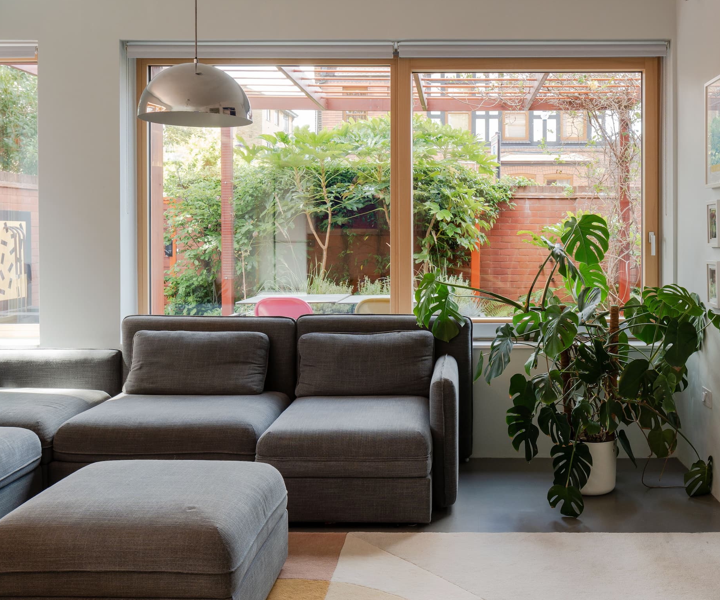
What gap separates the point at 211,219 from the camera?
15.0 feet

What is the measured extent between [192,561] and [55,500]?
508 mm

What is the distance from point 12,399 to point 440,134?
8.62 feet

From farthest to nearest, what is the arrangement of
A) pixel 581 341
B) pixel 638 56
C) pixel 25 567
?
pixel 638 56 → pixel 581 341 → pixel 25 567

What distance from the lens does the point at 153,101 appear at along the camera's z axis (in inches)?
109

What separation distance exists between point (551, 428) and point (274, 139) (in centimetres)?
221

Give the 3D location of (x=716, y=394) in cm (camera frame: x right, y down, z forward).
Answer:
(164, 43, 360)

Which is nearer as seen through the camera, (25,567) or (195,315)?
(25,567)

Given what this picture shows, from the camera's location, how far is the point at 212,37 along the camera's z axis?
14.3 feet

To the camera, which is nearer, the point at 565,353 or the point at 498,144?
the point at 565,353

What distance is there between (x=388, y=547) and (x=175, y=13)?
10.1 ft

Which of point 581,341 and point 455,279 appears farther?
point 455,279

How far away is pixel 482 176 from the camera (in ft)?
14.7

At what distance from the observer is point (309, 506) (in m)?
3.27

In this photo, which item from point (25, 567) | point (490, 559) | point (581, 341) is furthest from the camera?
point (581, 341)

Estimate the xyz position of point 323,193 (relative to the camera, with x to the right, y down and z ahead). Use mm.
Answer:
(-209, -610, 4524)

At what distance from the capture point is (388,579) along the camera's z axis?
9.08ft

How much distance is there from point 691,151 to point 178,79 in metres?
2.59

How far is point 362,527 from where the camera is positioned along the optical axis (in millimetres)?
3300

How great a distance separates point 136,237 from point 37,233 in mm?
566

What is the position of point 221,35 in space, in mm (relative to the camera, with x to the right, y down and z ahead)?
(-761, -1454, 4377)

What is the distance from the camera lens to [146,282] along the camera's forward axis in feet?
15.3

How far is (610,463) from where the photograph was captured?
366 cm
